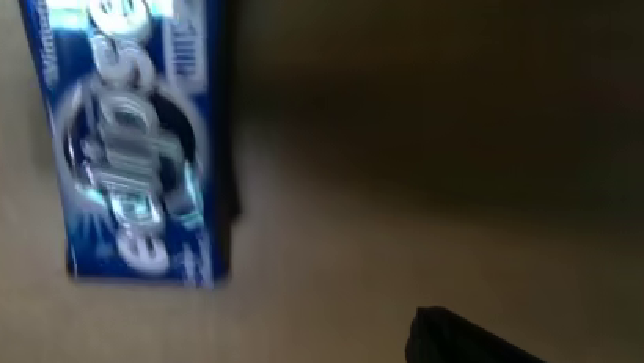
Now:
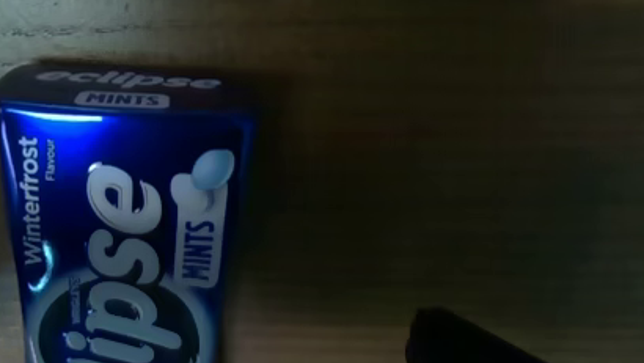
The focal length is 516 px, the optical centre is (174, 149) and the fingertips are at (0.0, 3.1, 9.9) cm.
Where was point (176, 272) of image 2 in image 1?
[168, 74]
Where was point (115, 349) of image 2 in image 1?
[126, 155]
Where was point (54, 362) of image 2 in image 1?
[78, 172]
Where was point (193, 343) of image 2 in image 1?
[191, 144]
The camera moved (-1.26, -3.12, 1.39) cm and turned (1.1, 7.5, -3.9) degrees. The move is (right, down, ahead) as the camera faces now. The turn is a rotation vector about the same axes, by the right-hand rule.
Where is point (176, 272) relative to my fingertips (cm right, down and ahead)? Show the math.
Match in image 1: (168, 74)
Lens distortion: small
With the camera's turn undone = (168, 74) rotated by (-1.1, -7.5, 3.9) degrees = (105, 81)
Shift in y = 81 − 272 = -191 px
Pixels from centre = 81 − 149 = -68 px
Depth = (focal length × move down − pixels from centre × move ahead) ÷ shift = (516 × (-3.12) − (-68) × 1.39) ÷ (-191) = (-1609.92 − (-94.52)) ÷ (-191) = -1515.4 ÷ (-191) = 7.9 cm
Right of the camera = (x − centre x) × depth ÷ focal length = (176 − 174) × 7.9 ÷ 516 = 0.0 cm
Down from the camera = (y − centre y) × depth ÷ focal length = (272 − 149) × 7.9 ÷ 516 = 1.9 cm
From the fingertips = (right, down, depth) − fingertips = (0.0, 1.9, 7.9) − (0.0, 3.1, 9.9) = (0.0, -1.2, -2.0) cm
Is that point where the fingertips would close? no
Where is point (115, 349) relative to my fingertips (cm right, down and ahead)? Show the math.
Match in image 1: (126, 155)
Lens distortion: small
With the camera's turn undone = (126, 155) rotated by (-1.1, -7.5, 3.9) degrees = (56, 159)
Shift in y = 159 − 349 = -190 px
Pixels from centre = 159 − 149 = 10 px
Depth = (focal length × move down − pixels from centre × move ahead) ÷ shift = (516 × (-3.12) − 10 × 1.39) ÷ (-190) = (-1609.92 − 13.9) ÷ (-190) = -1623.82 ÷ (-190) = 8.5 cm
Right of the camera = (x − centre x) × depth ÷ focal length = (115 − 174) × 8.5 ÷ 516 = -1.0 cm
Down from the camera = (y − centre y) × depth ÷ focal length = (349 − 149) × 8.5 ÷ 516 = 3.3 cm
From the fingertips = (right, down, depth) − fingertips = (-1.0, 3.3, 8.5) − (0.0, 3.1, 9.9) = (-1.0, 0.2, -1.4) cm
Is that point where the fingertips would close? yes
